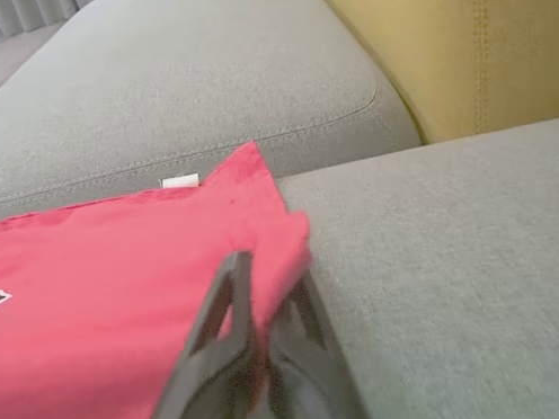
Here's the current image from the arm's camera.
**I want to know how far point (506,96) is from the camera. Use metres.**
Approximately 0.460 metres.

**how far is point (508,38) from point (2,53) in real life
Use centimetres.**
Approximately 328.3 centimetres.

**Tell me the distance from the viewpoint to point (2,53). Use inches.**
Approximately 122.3 inches.

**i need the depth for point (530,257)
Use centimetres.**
Approximately 22.8 centimetres.

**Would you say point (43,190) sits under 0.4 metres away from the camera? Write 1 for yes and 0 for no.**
0

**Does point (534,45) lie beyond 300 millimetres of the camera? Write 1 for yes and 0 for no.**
1

